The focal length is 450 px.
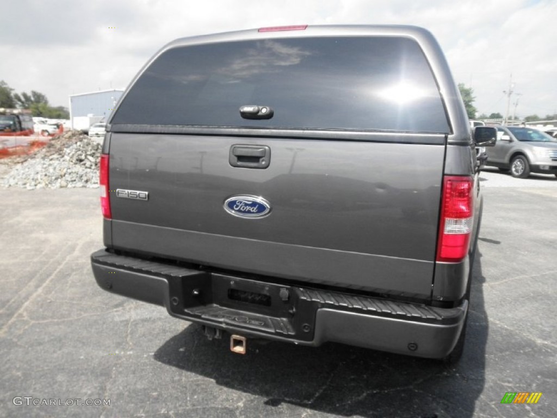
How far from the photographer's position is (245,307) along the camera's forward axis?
8.65 feet

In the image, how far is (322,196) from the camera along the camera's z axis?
2326mm

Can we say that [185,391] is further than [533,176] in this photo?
No

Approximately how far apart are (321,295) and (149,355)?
5.30 ft

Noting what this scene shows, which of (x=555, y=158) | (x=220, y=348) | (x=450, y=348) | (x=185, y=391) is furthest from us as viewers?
(x=555, y=158)

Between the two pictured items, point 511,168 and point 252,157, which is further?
point 511,168

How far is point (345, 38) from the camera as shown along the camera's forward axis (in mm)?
2545

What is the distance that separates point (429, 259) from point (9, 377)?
278cm

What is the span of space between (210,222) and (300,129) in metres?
0.75

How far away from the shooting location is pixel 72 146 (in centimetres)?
1309

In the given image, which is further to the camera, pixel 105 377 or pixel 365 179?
pixel 105 377

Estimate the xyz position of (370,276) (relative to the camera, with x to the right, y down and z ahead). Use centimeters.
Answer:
(47, 35, 230)

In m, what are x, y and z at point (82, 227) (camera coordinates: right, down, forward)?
(-3.07, 0.29, 7.07)

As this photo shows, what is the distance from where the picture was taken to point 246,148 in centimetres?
246

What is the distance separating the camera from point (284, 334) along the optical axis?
242 centimetres

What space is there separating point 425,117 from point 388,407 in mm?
1720

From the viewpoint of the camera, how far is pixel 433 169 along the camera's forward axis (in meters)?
2.14

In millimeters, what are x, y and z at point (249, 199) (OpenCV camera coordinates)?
(-157, -52, 2479)

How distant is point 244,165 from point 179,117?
1.92 feet

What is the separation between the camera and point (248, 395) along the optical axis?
2.82 m

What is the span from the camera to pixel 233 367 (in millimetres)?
3160

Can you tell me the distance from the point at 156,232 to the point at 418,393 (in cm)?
194

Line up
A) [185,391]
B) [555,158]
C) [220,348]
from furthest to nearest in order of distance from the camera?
[555,158] → [220,348] → [185,391]
